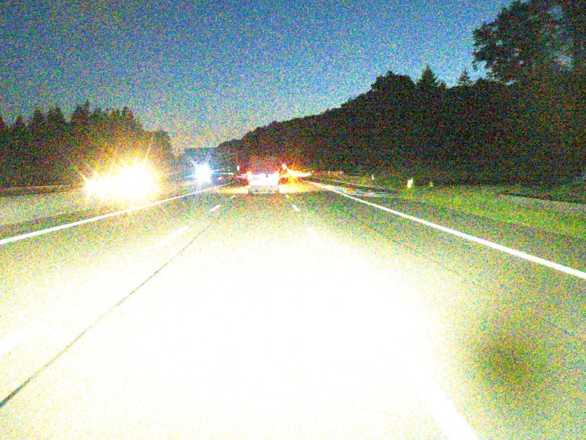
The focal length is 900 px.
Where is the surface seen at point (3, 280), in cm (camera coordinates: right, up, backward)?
(-426, -84, -1315)

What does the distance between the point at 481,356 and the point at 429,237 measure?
14.7 meters

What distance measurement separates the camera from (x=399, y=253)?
18.3m

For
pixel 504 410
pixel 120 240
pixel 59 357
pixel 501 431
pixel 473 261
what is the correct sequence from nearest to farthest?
1. pixel 501 431
2. pixel 504 410
3. pixel 59 357
4. pixel 473 261
5. pixel 120 240

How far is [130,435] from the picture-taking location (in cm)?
558

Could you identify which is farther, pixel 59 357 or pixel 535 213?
pixel 535 213

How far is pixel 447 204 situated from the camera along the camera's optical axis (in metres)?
40.5

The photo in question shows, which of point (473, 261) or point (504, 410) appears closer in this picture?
point (504, 410)

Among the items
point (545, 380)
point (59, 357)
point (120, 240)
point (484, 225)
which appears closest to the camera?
point (545, 380)

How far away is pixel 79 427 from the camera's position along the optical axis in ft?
18.3

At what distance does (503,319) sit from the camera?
10.00 metres

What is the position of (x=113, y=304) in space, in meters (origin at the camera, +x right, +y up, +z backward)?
(-2.16, -0.97, -10.79)

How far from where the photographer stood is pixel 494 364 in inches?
299

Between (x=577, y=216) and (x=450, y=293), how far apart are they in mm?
14255

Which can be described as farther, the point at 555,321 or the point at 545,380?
the point at 555,321

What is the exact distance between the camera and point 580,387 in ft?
22.6

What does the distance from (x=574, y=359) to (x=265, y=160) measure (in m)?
49.1

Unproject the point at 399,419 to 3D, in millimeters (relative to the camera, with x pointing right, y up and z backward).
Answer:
(690, -1220, -5871)

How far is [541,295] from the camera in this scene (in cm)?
1207

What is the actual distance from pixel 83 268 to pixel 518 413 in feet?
33.2

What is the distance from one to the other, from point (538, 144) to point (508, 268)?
55.6 metres

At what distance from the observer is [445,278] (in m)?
13.9

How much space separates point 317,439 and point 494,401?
1561 millimetres
